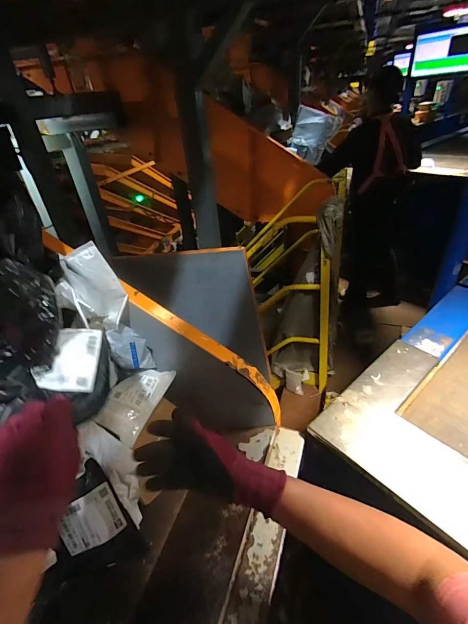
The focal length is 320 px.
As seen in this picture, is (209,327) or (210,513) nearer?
(210,513)

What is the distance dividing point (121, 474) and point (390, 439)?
1.685ft

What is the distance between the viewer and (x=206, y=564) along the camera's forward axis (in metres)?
0.546

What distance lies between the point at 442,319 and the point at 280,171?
1.533 metres

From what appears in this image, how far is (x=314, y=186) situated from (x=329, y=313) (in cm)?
84.4

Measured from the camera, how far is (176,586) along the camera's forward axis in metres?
0.551

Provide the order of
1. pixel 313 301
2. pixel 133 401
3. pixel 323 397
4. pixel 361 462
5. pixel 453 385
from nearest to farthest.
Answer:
pixel 361 462, pixel 133 401, pixel 453 385, pixel 313 301, pixel 323 397

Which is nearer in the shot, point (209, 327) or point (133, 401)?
point (133, 401)

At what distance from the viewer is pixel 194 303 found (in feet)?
5.164

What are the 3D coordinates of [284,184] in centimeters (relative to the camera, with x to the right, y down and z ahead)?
(33.9, -85.4, 212.2)

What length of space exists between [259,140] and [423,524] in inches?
81.42

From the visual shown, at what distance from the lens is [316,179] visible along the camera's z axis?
6.481 ft

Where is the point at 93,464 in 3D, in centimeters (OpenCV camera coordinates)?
(-23.4, 25.3, 52.8)

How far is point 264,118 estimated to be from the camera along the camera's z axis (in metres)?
2.071

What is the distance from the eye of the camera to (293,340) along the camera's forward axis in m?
1.676

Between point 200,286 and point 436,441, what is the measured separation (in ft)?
3.707

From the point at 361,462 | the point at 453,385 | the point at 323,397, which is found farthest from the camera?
the point at 323,397

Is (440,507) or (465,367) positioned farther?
(465,367)

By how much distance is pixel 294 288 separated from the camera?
5.051ft

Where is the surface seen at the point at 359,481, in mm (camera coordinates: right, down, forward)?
(239, 324, 606)

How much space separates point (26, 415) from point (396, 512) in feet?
1.967

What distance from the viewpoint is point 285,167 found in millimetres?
2044

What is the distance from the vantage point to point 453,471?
1.872ft
